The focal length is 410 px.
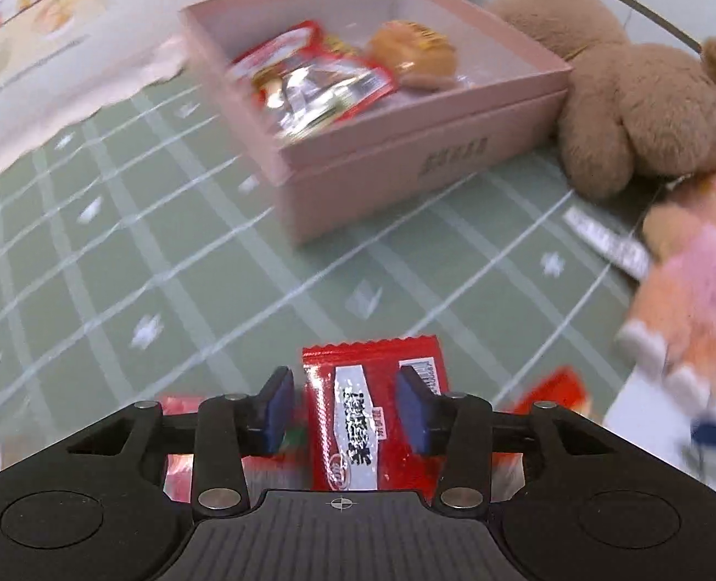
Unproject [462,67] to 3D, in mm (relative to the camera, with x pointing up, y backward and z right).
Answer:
(169, -274, 82)

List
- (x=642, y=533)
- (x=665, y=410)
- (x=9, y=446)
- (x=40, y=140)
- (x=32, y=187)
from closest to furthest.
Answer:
(x=642, y=533)
(x=9, y=446)
(x=665, y=410)
(x=32, y=187)
(x=40, y=140)

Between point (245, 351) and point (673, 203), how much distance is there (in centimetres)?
23.7

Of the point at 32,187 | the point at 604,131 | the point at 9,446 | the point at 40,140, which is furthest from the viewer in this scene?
the point at 40,140

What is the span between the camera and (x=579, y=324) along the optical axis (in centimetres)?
18.9

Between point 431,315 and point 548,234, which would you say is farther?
point 548,234

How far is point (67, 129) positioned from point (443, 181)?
0.950 ft

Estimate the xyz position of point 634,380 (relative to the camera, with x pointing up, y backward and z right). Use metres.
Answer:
(-0.047, -0.175, 0.144)

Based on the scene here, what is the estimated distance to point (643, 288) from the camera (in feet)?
0.59

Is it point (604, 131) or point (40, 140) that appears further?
point (40, 140)

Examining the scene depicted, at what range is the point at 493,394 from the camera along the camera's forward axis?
6.72 inches

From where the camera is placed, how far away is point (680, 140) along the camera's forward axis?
0.15 metres

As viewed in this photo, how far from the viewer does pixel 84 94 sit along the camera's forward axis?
0.26 meters

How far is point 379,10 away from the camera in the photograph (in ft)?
0.98

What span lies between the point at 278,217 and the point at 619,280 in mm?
193

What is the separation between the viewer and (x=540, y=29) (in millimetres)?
221

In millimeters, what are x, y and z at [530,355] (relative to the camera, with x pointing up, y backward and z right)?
(-31, -180, 81)

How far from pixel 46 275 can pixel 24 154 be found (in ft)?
0.47

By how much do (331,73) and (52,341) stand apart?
228 mm

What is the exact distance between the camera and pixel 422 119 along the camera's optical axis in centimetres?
17.1

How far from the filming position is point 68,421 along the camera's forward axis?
0.15 metres

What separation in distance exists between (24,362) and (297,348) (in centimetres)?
15.0
